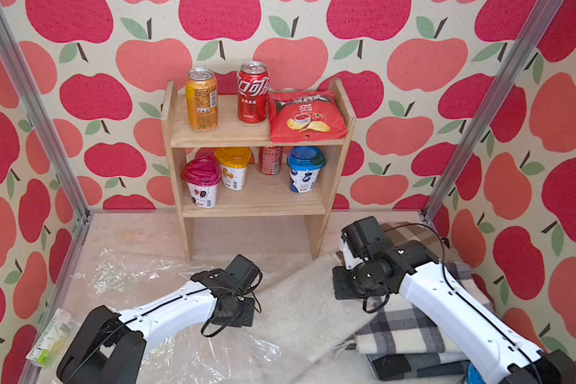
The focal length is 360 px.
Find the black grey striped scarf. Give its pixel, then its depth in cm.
(386, 367), 85.0 cm
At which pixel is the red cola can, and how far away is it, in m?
(252, 80), 0.731 m
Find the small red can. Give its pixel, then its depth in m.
(270, 159), 0.980 m
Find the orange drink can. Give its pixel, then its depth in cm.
(201, 83), 71.8 cm
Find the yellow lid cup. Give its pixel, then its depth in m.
(233, 162), 0.924 m
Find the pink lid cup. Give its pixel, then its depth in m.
(201, 175), 0.876 m
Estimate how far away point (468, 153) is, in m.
1.06
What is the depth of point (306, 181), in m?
0.95
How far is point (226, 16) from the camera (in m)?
0.83
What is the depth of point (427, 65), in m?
0.90
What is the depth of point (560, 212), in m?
0.76
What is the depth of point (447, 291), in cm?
51.5
